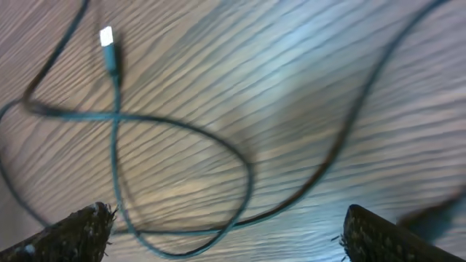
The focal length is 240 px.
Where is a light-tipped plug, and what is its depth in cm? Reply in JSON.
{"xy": [107, 38], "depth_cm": 21.0}
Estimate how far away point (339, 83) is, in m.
0.16
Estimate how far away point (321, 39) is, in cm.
15.6
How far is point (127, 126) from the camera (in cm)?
22.3
